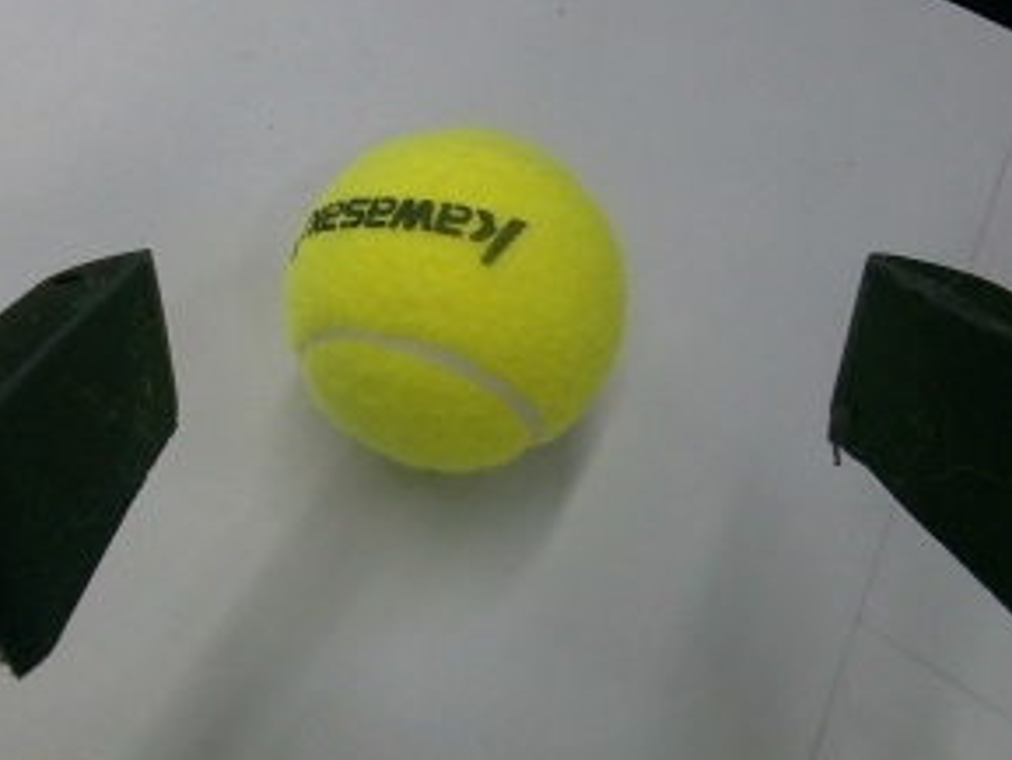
Operator: Not the length, the width: how wide is the tennis ball? [cm] Round it. Spell it out.
Robot: Six centimetres.
Operator: depth from camera for the tennis ball
[cm] Round it. Spell it out.
Robot: Twelve centimetres.
